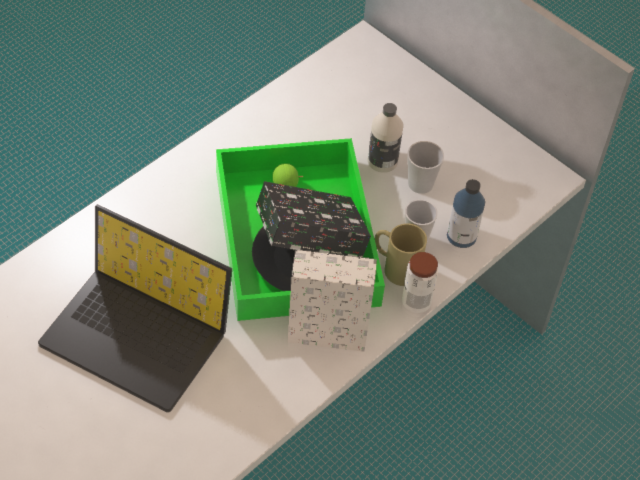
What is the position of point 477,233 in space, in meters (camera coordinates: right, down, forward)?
(0.336, -0.014, 2.852)

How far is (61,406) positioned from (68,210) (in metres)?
1.181

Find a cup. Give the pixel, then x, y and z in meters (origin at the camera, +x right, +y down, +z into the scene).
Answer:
(423,165), at (0.229, -0.165, 2.962)

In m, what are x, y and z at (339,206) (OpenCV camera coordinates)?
(0.041, -0.070, 2.788)

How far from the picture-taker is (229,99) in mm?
3958

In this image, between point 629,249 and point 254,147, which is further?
point 629,249

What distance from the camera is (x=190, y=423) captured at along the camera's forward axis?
257.4cm

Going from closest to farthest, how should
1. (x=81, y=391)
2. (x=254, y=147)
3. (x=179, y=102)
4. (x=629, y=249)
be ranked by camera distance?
(x=81, y=391) < (x=254, y=147) < (x=629, y=249) < (x=179, y=102)

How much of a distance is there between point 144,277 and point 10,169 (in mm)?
1206

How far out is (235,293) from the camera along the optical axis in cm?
270.0

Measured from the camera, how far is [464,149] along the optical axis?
119.61 inches

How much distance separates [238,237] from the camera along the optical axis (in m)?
2.848

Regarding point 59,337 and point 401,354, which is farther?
point 401,354

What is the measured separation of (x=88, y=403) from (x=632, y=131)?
2.049 metres

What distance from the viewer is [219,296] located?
8.588 ft

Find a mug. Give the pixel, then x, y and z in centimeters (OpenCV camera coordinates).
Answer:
[401,250], at (17.2, 2.2, 282.1)

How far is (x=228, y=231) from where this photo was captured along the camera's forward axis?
9.075 ft

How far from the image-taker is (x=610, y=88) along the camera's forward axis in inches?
110.26

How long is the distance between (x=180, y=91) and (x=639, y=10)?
59.19 inches
